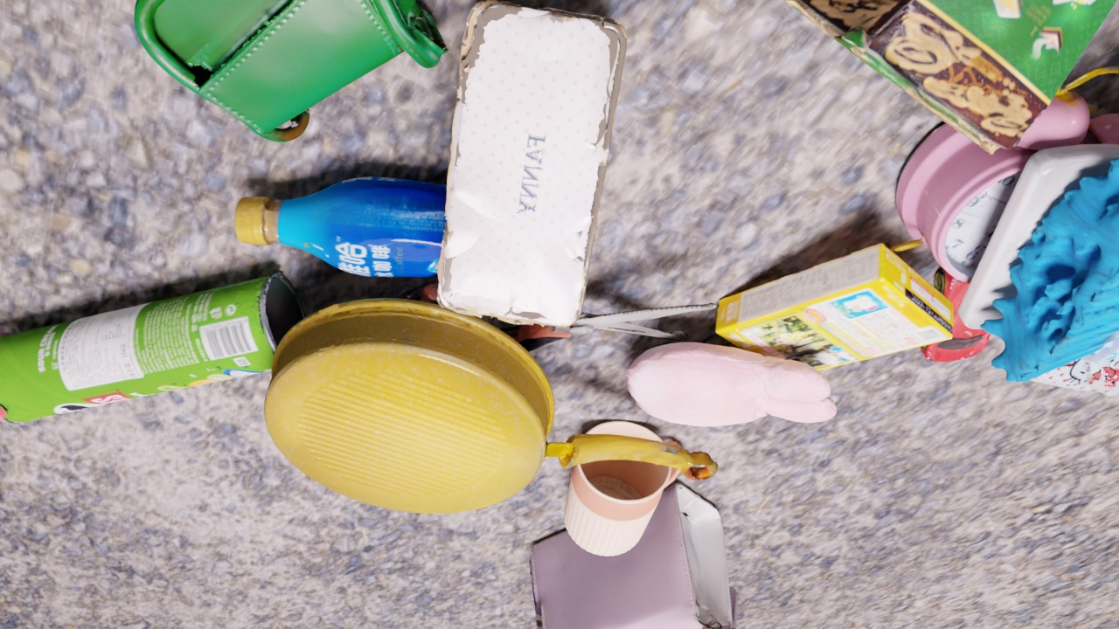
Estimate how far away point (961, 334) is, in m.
0.59
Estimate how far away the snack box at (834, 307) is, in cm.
57.4
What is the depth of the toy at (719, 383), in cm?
62.4
